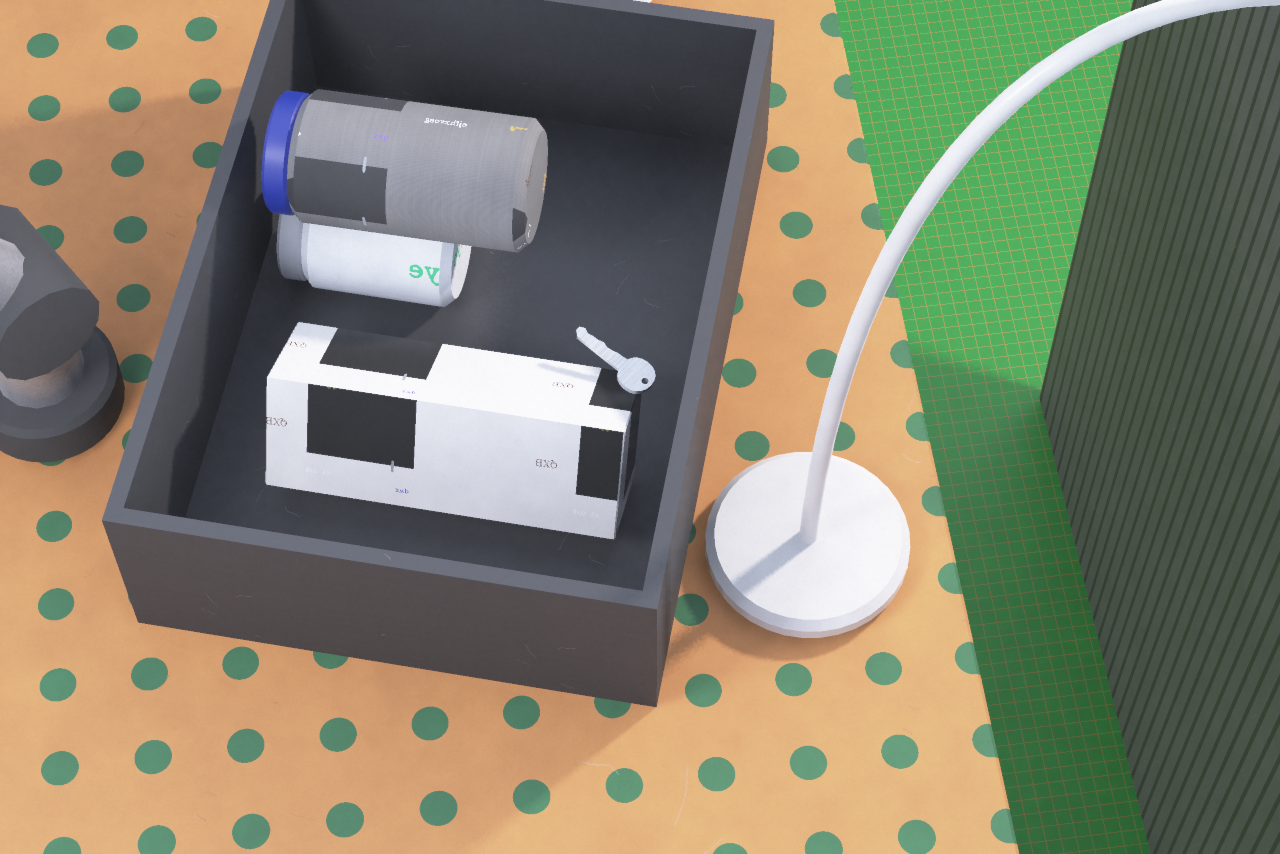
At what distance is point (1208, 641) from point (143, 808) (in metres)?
1.01

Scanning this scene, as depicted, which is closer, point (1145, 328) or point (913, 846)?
point (913, 846)

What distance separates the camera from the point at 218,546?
4.744 feet

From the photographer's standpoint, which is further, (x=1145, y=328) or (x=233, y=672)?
(x=1145, y=328)

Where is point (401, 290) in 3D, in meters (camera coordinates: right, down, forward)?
(-0.142, -0.081, 1.616)

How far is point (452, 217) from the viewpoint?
153.5 centimetres

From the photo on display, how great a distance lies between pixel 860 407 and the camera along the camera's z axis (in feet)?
5.32

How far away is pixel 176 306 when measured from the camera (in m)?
1.51

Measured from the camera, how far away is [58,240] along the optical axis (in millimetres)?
1684

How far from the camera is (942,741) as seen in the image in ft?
4.95

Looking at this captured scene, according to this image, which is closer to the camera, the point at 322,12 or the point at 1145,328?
the point at 322,12

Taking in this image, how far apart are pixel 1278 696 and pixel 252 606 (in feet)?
2.82

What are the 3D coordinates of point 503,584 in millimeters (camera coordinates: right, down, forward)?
(-72, 83, 1424)

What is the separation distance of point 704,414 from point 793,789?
0.712 feet

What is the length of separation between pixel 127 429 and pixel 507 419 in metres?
0.25

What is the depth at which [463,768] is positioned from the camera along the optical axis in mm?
1501

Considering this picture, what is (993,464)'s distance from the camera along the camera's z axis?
2679 mm
